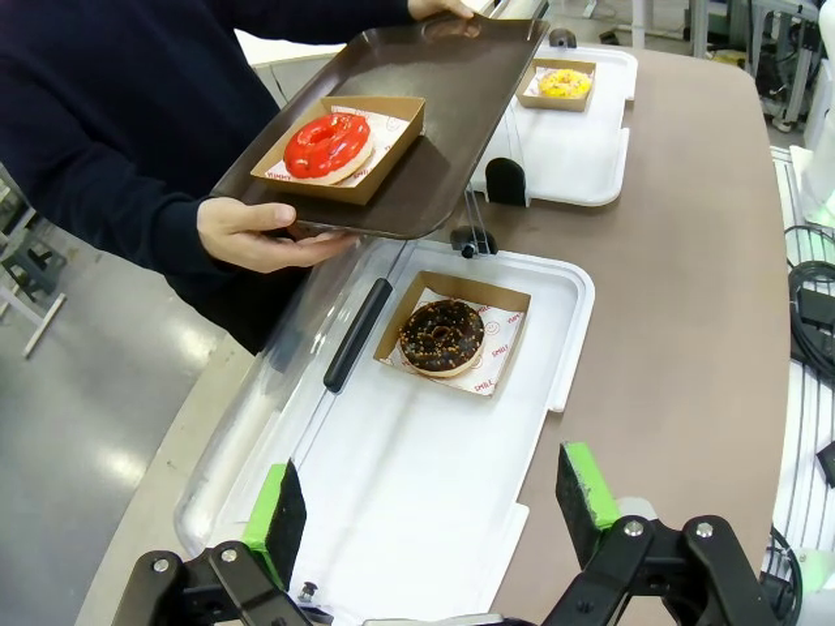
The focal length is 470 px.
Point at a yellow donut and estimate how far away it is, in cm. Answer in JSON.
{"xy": [564, 84], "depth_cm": 71.9}
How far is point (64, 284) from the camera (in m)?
2.490
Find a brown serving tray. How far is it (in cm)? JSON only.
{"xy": [465, 65], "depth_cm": 49.6}
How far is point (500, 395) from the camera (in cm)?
48.5
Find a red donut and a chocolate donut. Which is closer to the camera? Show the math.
Red donut: at (329, 149), depth ≈ 40.9 cm
Chocolate donut: at (441, 338), depth ≈ 51.0 cm
Compare the depths: 40.9 < 51.0
Closer to the camera: red donut
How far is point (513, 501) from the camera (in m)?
0.413
